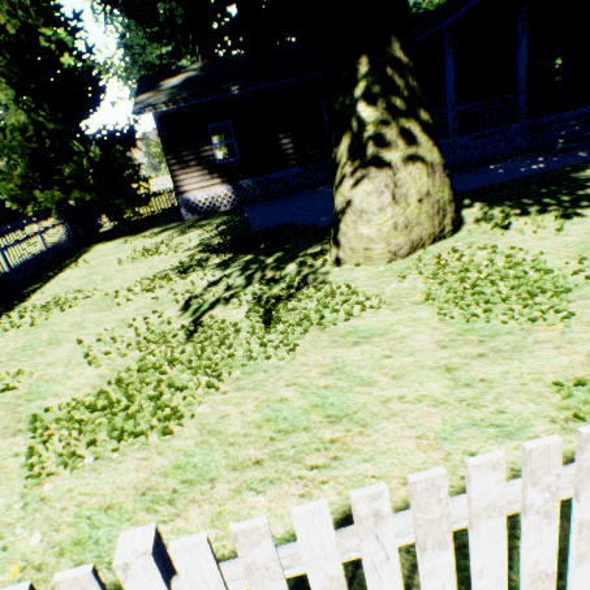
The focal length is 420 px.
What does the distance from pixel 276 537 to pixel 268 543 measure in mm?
1609

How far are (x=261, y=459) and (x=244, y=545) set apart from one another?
2.20 metres

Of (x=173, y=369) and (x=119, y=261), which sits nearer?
(x=173, y=369)

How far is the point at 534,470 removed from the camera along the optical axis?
139 cm

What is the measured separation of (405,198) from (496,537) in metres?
6.69

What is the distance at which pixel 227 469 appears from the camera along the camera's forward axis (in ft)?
11.0

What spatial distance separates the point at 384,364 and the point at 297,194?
1509cm

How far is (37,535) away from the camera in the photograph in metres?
2.98

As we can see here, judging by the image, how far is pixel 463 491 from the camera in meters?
2.78

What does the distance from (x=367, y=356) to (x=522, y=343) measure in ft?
4.99

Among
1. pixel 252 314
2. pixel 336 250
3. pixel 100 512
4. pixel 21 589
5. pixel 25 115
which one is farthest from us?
pixel 25 115

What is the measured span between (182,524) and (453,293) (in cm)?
433

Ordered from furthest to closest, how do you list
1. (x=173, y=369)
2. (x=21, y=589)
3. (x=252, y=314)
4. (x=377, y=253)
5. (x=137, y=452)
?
(x=377, y=253)
(x=252, y=314)
(x=173, y=369)
(x=137, y=452)
(x=21, y=589)

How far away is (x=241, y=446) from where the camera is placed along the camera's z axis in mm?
3592

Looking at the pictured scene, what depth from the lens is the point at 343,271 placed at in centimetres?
749

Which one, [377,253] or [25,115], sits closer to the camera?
[377,253]

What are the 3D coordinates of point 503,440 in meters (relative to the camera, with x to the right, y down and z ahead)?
(1.53, 1.08, 3.13)

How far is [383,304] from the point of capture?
582 cm

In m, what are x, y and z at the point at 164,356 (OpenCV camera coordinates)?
(-1.76, 0.83, 5.47)

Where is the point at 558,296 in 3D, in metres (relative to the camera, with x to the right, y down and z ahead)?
(3.06, 0.03, 5.06)

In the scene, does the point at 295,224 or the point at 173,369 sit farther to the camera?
the point at 295,224

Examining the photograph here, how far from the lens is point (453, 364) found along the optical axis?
417 centimetres

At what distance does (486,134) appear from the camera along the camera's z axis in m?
14.8
